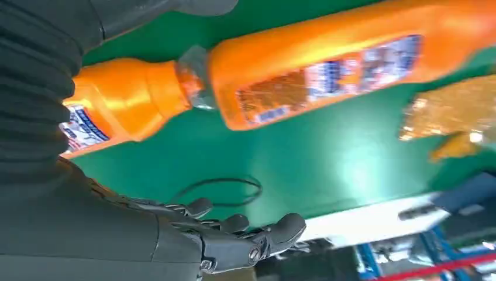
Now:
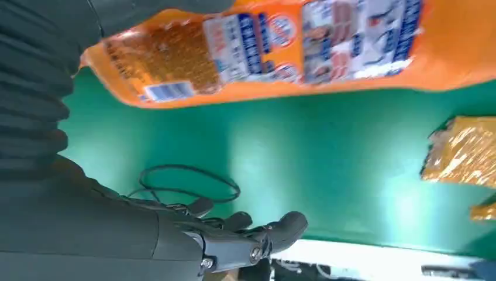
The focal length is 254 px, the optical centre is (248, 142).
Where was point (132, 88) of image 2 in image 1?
[246, 117]
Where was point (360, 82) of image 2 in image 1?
[385, 85]
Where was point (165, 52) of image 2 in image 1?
[279, 90]
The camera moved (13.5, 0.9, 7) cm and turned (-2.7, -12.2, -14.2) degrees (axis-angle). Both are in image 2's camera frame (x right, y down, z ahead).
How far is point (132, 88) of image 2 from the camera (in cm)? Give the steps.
Match in image 1: (246, 117)
Lens distortion: small
With the camera's turn undone = (246, 117) rotated by (2.7, 12.2, 14.2) degrees = (308, 111)
Disparity in x = 308 - 132 = 176 px
Pixels from centre = 308 - 248 = 60 px
Depth = (focal length × move right - pixels from centre × move ahead) / disparity = (254 × 13.5 - 60 × 7) / 176 = (3429 - 420) / 176 = 3009 / 176 = 17.1 cm
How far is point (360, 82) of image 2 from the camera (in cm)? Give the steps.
Match in image 1: (385, 85)
Lens distortion: small
With the camera's turn undone = (385, 85) rotated by (2.7, 12.2, 14.2) degrees = (481, 111)
Disparity in x = 481 - 360 = 121 px
Pixels from centre = 481 - 248 = 233 px
Depth = (focal length × move right - pixels from centre × move ahead) / disparity = (254 × 13.5 - 233 × 7) / 121 = (3429 - 1631) / 121 = 1798 / 121 = 14.9 cm
